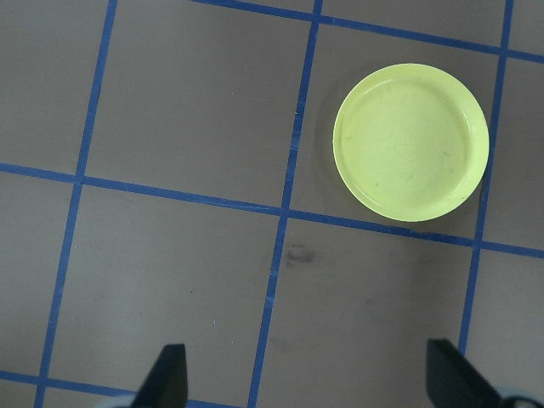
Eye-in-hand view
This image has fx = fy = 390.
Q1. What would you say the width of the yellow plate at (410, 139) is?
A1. 18.3 centimeters wide.

